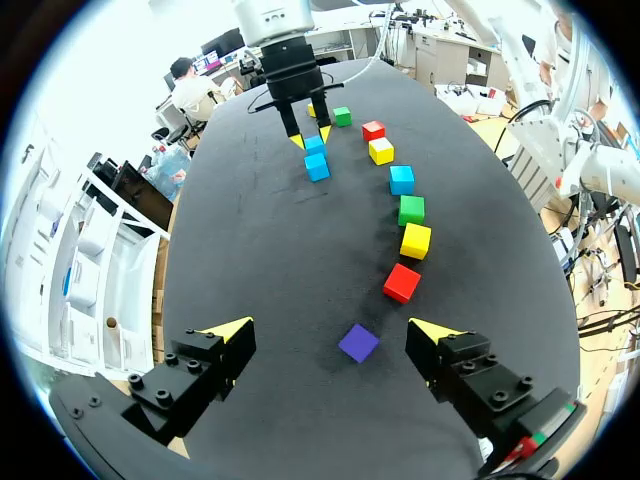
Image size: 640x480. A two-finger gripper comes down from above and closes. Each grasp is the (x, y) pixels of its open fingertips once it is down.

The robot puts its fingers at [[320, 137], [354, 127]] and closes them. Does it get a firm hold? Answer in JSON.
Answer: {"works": false, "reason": "misses"}

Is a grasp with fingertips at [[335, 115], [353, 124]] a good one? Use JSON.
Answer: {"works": true}

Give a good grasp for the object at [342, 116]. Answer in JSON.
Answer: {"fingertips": [[330, 122], [355, 117]]}

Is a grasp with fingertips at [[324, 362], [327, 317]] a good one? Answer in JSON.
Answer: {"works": false, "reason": "misses"}

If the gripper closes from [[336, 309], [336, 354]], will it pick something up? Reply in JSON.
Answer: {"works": false, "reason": "slips"}

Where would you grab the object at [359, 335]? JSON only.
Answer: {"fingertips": [[342, 327], [378, 357]]}

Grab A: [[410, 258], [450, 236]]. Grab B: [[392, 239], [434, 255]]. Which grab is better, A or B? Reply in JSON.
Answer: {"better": "B", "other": "finger_hits_object"}

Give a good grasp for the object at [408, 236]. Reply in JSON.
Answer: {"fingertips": [[394, 239], [433, 250]]}

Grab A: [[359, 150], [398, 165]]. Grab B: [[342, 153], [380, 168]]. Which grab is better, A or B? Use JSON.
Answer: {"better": "A", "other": "slips"}

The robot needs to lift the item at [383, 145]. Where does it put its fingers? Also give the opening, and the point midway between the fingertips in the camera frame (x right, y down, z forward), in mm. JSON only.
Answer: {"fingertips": [[359, 161], [399, 147]], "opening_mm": 78, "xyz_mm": [84, -150, 319]}

